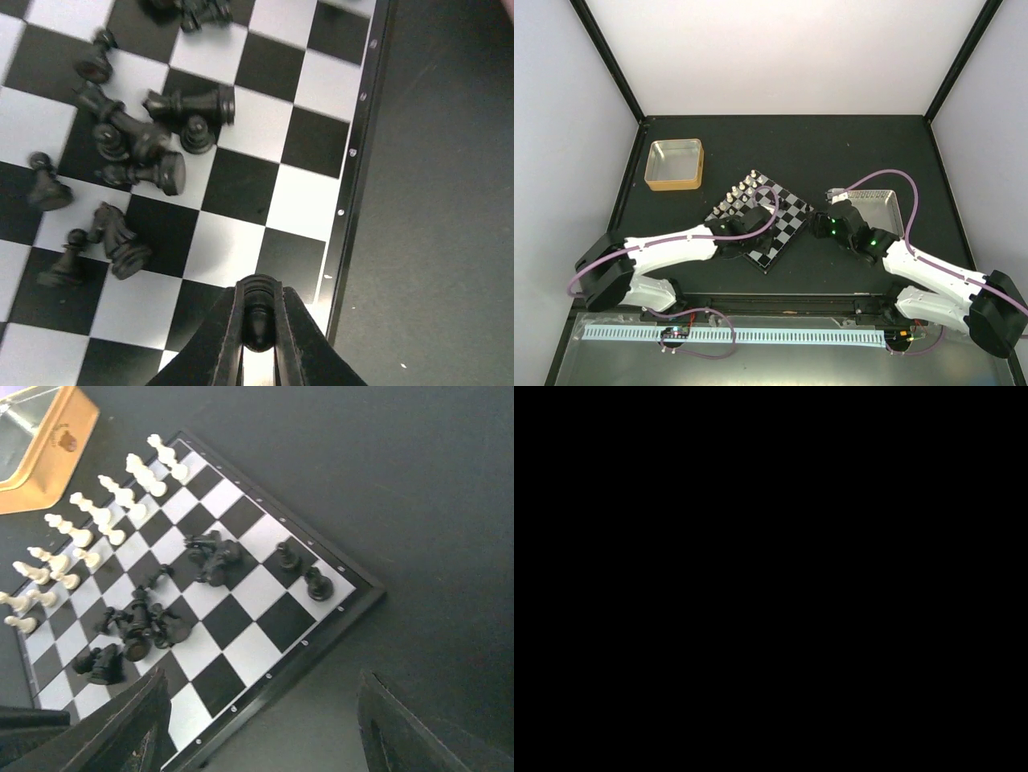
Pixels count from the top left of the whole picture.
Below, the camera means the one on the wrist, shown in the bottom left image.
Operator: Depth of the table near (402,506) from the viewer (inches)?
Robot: It's about 9.0 inches away.
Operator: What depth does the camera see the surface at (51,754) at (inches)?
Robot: Approximately 2.1 inches.
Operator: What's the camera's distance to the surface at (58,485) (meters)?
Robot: Close to 0.415 meters.
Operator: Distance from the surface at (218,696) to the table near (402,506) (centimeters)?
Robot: About 18.7 centimeters apart.
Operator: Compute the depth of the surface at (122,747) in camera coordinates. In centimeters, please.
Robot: Approximately 6.6 centimeters.
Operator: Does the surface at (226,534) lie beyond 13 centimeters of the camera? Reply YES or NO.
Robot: YES
